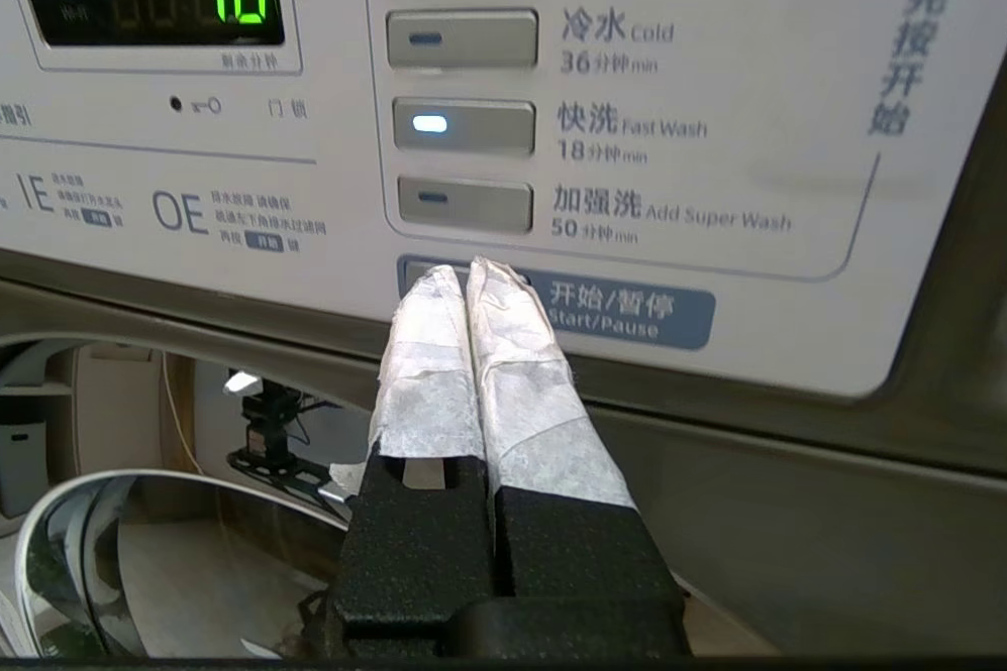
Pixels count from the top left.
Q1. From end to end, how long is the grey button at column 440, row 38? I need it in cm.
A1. 3.0 cm.

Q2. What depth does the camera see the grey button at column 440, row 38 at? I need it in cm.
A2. 12.5 cm.

